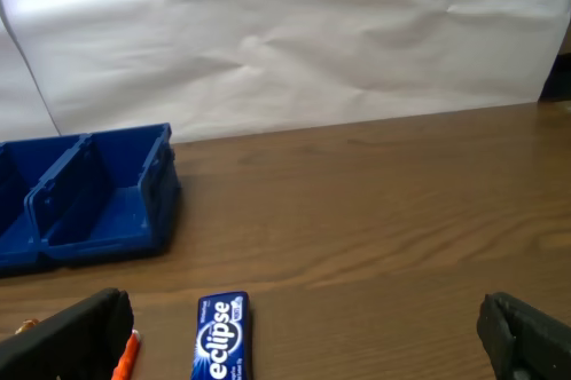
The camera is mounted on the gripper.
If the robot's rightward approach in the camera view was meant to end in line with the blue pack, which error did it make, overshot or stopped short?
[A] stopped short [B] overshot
B
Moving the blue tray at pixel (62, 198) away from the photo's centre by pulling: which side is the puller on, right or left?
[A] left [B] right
A
